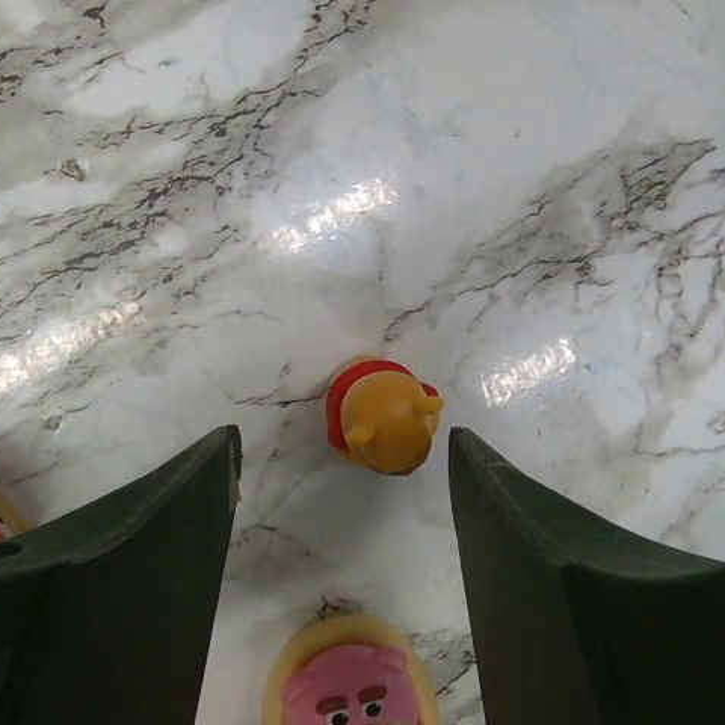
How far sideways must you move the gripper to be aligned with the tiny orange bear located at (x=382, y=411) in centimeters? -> right: 1.0 centimetres
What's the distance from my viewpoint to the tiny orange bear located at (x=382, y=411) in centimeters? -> 13.9 centimetres
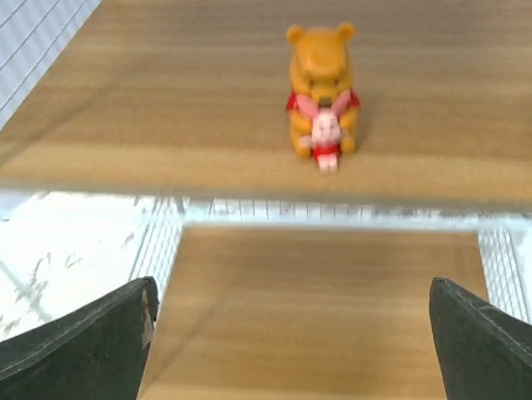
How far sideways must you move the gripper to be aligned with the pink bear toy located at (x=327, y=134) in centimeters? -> right: 1.2 centimetres
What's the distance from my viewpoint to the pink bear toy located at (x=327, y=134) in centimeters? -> 18.5 centimetres
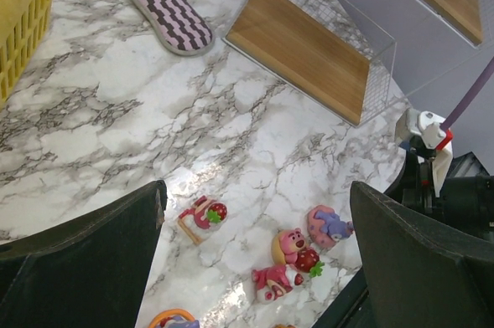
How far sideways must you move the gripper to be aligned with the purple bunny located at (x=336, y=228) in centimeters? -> right: 10.0 centimetres
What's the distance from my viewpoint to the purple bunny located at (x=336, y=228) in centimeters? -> 46.3 centimetres
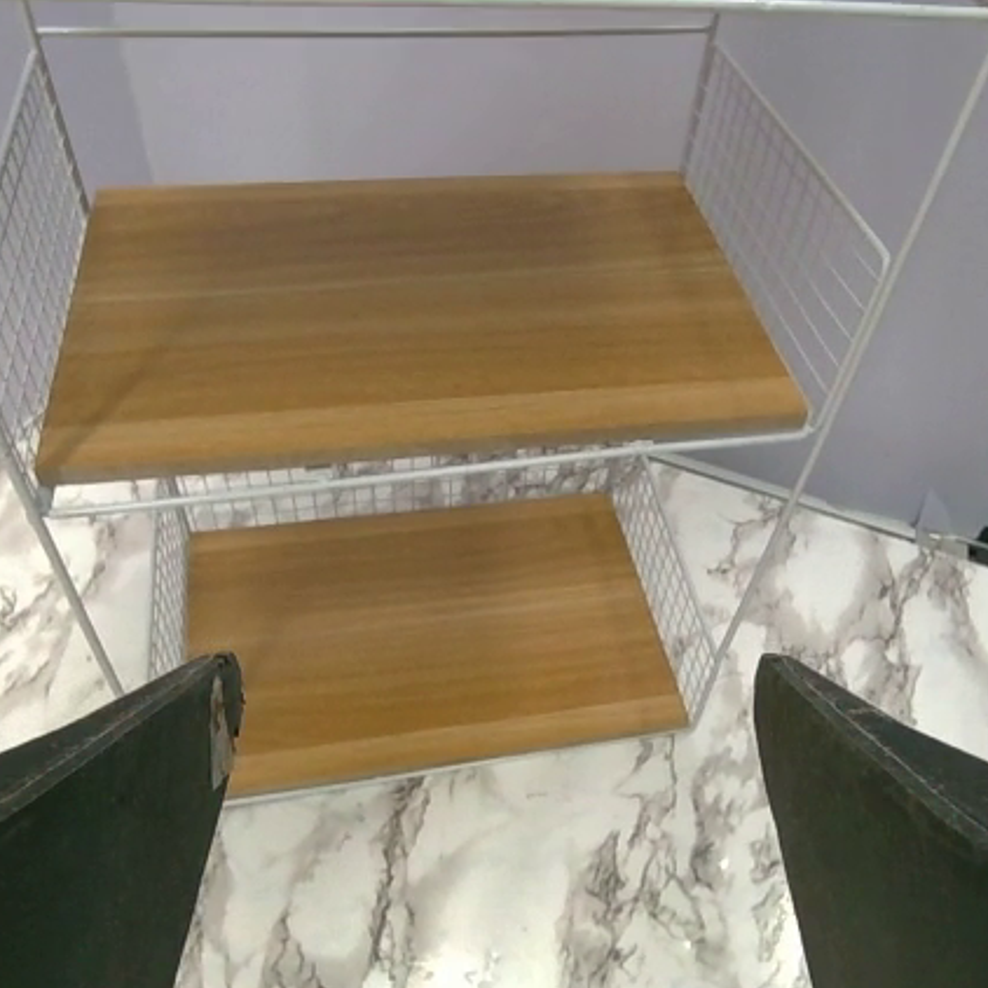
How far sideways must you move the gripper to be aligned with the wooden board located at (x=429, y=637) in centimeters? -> left: 5.8 centimetres
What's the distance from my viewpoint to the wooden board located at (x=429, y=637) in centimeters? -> 57.2 centimetres
